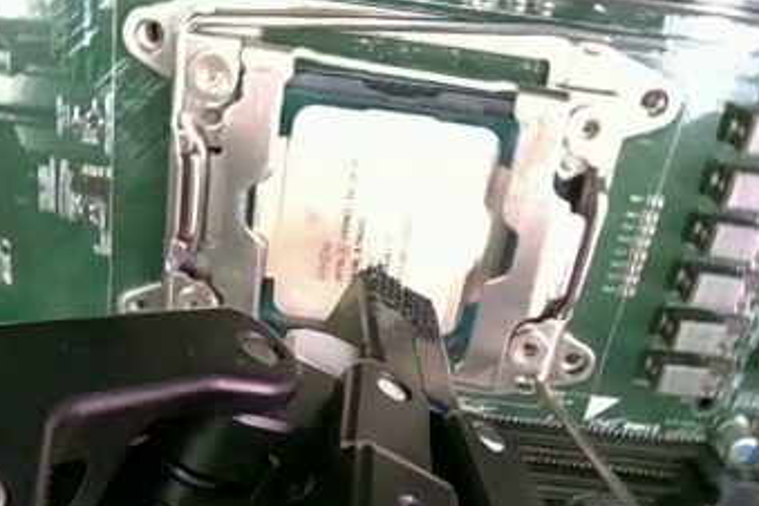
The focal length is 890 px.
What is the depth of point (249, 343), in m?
0.115
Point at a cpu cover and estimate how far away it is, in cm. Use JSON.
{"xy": [191, 189], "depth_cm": 17.1}
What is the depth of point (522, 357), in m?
0.185
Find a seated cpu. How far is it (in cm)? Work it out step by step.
Pixel: (383, 180)
Edges: (256, 189), (491, 222)
Apparent size = √((491 − 256)² + (222 − 189)²) = 237 px
True size ≈ 4.5 cm
Distance = focal length × true size ÷ apparent size = 890 × 4.5 ÷ 237 = 16.9 cm
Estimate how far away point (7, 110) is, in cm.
17.0
